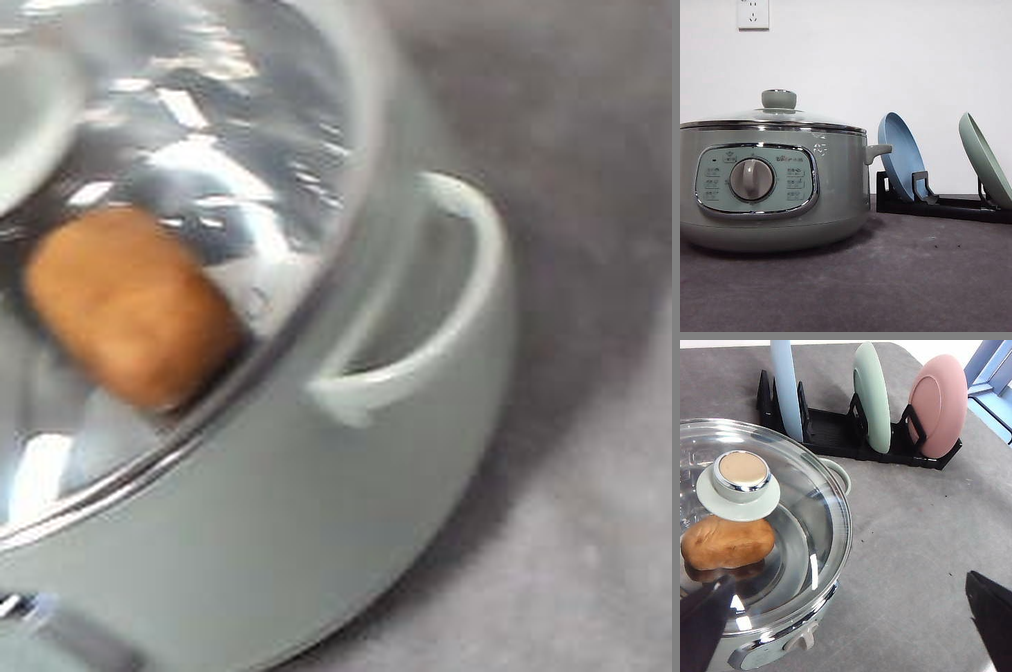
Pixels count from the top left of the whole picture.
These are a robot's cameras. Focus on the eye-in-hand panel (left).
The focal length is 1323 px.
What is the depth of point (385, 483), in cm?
38.8
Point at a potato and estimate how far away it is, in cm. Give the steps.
Position in the image: (133, 303)
Edge pixels: (74, 359), (193, 253)
Apparent span = sqrt((193 - 74)**2 + (359 - 253)**2) = 159 px
Real span ~ 5.2 cm
Distance = focal length * real span / apparent span = 1323 * 5.2 / 159 = 43.3 cm
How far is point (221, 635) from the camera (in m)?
0.39
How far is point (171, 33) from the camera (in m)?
0.47
